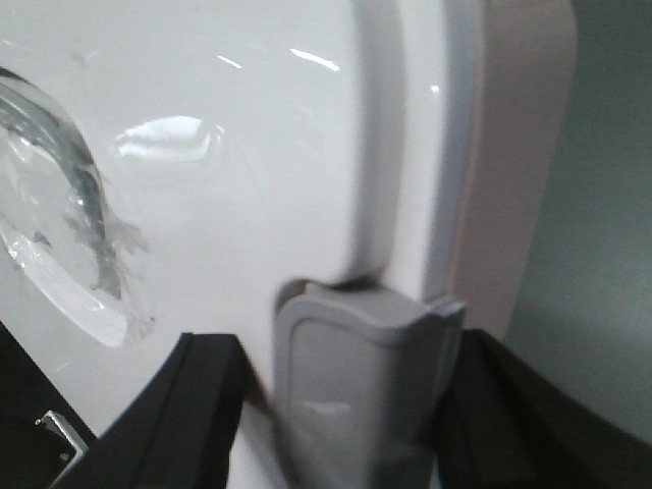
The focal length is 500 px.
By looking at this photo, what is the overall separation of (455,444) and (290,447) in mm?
39

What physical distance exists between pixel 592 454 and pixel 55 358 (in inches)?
10.15

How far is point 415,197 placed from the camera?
0.082 m

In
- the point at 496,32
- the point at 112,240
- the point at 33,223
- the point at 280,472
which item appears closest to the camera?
the point at 496,32

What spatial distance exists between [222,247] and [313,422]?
0.040m

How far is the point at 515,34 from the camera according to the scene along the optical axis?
0.075m

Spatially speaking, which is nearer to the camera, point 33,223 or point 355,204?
point 355,204

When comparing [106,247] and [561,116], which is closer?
[561,116]

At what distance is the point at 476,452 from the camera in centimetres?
7.7

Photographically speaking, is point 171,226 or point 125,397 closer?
point 171,226

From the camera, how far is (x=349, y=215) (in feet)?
0.266

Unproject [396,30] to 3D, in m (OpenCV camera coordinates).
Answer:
(0.010, -0.028, 0.072)

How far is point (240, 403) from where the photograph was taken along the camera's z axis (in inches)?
4.11

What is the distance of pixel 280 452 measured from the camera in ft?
0.363

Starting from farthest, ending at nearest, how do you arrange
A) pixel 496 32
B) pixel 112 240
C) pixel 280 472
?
pixel 112 240
pixel 280 472
pixel 496 32

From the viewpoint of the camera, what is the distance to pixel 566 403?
0.272ft

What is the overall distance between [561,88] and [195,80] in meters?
0.065

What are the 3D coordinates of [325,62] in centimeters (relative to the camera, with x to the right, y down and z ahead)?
(0.0, -2.4, 7.4)

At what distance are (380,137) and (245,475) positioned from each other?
9.4cm

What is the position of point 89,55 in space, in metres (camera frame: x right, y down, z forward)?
(-0.055, -0.040, 0.118)

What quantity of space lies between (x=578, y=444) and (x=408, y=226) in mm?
39

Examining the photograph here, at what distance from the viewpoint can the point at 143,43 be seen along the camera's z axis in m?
0.102

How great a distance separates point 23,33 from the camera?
0.137m
